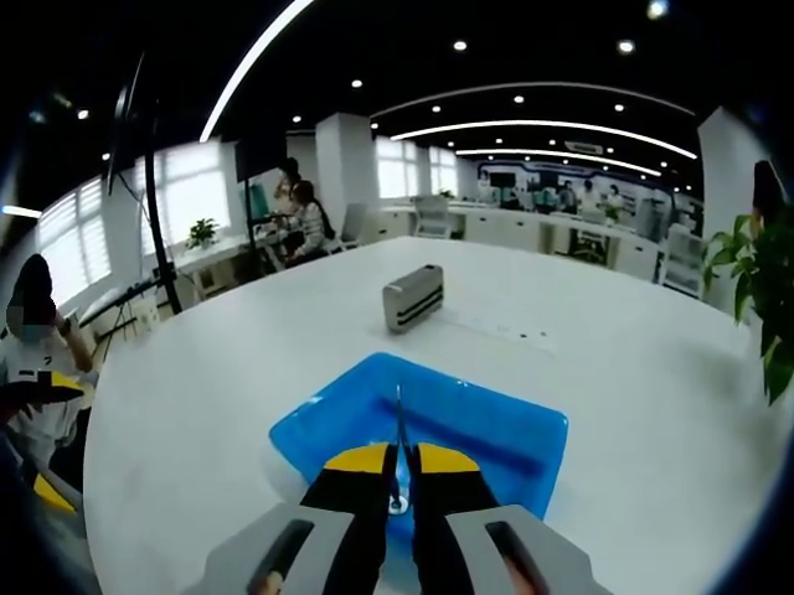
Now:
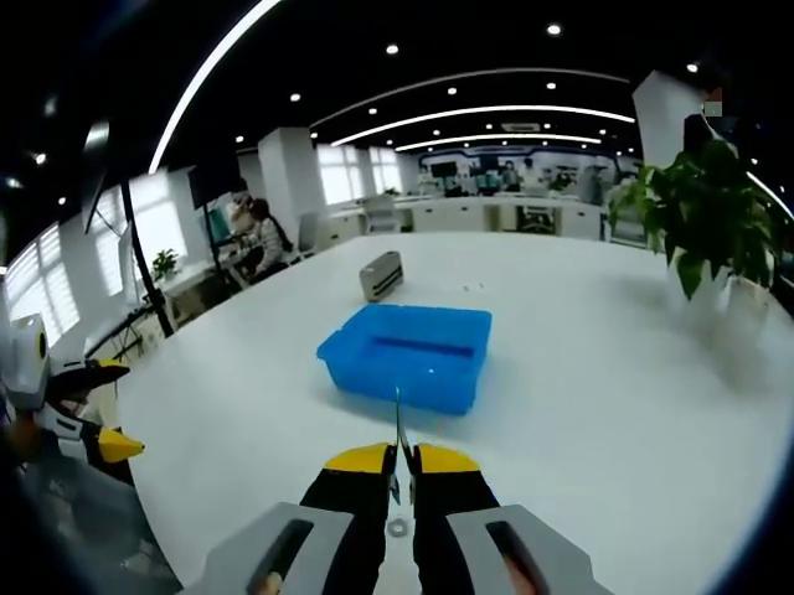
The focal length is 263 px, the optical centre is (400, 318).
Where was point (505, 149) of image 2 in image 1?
[566, 168]
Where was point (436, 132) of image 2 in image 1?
[498, 140]
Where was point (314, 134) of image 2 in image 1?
[374, 125]
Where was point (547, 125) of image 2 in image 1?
[610, 150]
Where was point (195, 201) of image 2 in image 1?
[238, 174]
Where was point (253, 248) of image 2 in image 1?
[292, 232]
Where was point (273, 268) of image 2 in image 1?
[311, 255]
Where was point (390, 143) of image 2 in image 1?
[451, 145]
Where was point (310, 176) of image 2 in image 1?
[366, 166]
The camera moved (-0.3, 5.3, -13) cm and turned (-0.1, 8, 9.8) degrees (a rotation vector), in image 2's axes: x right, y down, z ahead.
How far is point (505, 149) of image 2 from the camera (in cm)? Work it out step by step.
In image 1: (566, 168)
Lens distortion: too large to triangulate
Depth ≈ 441.8 cm
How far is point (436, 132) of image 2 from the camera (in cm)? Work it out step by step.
In image 1: (498, 140)
Lens distortion: too large to triangulate
Depth ≈ 480.0 cm
